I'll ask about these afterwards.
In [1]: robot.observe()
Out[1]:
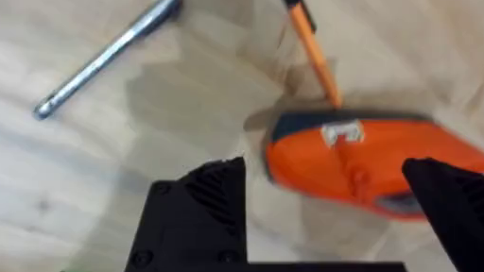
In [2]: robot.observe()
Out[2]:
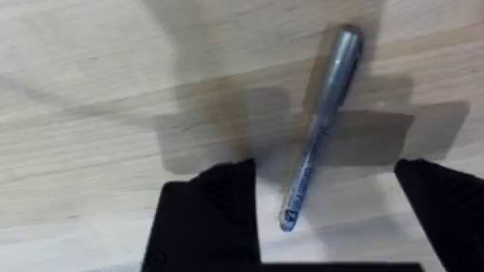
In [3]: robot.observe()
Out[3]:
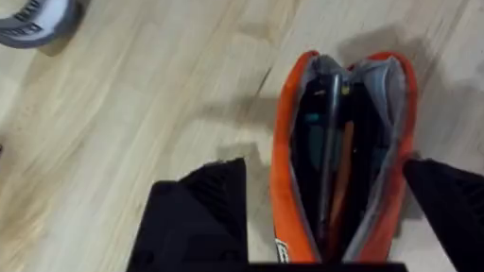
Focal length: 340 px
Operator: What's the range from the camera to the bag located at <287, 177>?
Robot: 225 millimetres
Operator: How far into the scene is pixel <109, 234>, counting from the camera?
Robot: 343 millimetres
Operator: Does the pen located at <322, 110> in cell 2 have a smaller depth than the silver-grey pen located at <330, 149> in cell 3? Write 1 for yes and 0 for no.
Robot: 1
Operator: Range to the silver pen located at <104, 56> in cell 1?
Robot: 264 millimetres
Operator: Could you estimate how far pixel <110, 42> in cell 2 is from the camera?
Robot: 153 millimetres
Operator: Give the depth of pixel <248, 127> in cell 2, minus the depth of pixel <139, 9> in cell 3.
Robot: -161 millimetres
